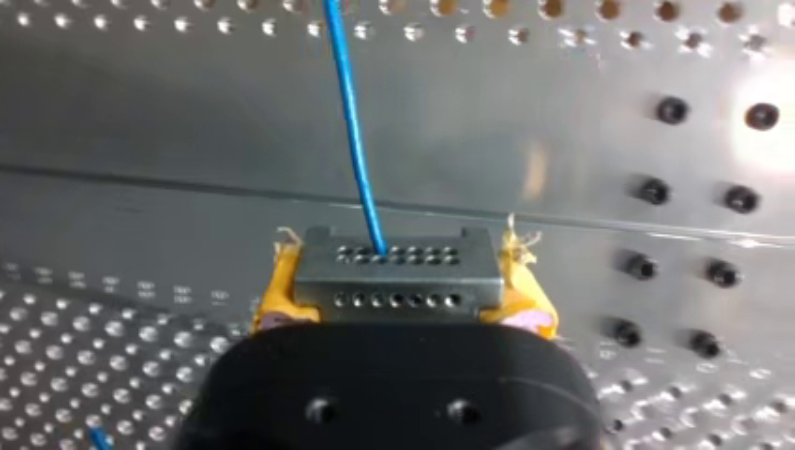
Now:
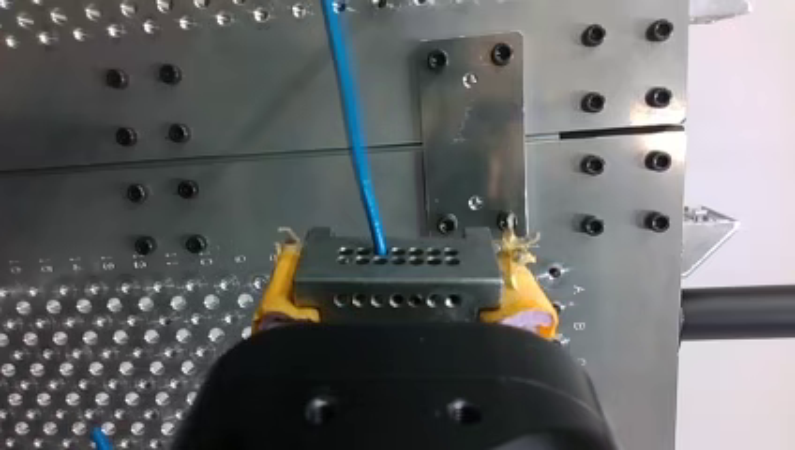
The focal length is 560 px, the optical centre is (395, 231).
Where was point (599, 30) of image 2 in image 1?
out of view
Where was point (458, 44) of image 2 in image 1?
out of view
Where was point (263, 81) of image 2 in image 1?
out of view
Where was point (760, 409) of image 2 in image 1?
out of view
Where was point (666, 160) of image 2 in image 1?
out of view
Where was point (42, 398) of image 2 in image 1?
out of view
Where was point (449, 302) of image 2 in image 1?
moved
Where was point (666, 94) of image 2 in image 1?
out of view
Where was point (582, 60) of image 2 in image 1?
out of view
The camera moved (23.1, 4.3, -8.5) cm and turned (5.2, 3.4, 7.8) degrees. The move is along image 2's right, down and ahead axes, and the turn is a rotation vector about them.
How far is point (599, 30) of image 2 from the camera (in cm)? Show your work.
Match in image 1: out of view, so can't triangulate
Depth ≈ 26.6 cm
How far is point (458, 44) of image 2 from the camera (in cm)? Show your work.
Match in image 1: out of view, so can't triangulate
Depth ≈ 27.3 cm
